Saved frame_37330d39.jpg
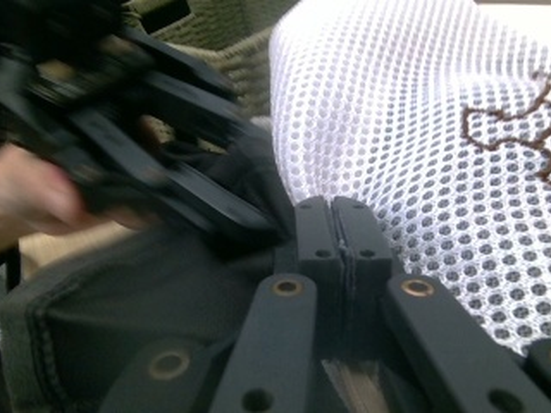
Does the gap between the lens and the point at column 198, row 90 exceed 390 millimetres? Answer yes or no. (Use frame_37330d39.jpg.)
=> no
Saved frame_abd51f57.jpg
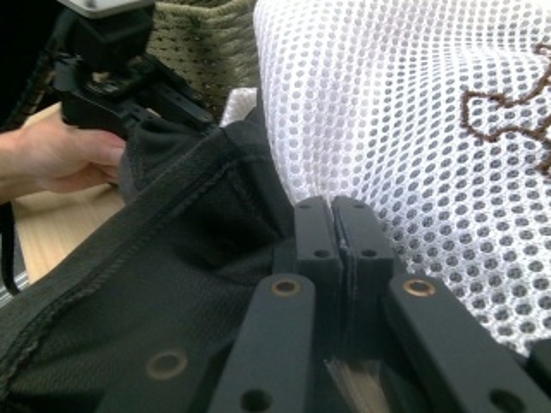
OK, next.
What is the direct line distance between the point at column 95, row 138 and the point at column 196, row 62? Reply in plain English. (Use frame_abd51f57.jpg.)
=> Close to 96 millimetres.
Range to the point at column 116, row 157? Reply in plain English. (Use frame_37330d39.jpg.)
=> 146 millimetres from the camera.
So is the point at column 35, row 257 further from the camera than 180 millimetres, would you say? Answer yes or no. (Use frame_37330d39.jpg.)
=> yes
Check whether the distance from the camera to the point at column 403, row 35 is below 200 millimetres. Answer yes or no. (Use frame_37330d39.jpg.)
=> yes
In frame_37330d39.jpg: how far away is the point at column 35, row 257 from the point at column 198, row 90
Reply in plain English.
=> 265 millimetres
